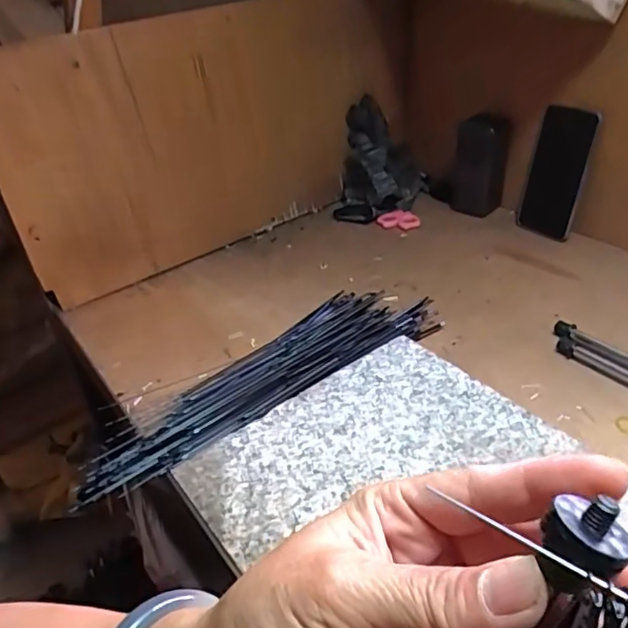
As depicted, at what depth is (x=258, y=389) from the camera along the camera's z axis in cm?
51.6

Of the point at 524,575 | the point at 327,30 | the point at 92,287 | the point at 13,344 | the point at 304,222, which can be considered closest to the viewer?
the point at 524,575

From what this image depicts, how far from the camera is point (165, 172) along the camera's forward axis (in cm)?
74.9

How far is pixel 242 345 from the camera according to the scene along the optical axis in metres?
0.62

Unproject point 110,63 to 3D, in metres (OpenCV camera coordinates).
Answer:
(-0.211, -0.260, 0.584)

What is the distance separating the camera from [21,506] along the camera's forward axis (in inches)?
50.83

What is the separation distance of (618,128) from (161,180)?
1.843ft

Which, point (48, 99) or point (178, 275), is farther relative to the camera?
point (178, 275)

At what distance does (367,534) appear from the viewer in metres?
0.17

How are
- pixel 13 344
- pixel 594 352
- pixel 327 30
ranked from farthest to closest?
1. pixel 13 344
2. pixel 327 30
3. pixel 594 352

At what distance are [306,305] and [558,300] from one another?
288 mm

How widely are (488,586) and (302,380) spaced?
0.39 metres

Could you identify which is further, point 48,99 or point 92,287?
point 92,287

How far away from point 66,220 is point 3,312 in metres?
0.52

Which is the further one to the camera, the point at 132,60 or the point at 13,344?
the point at 13,344

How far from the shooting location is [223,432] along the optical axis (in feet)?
1.56

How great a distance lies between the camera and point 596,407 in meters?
0.49

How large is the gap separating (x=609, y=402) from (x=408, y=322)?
20.1 centimetres

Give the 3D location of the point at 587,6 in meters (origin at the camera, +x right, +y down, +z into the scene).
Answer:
(0.273, -0.306, 0.561)

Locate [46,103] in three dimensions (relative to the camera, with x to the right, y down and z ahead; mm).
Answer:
(-274, -216, 577)

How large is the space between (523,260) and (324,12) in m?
0.43

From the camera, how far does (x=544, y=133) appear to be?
72.0cm

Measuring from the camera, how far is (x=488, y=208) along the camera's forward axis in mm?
849
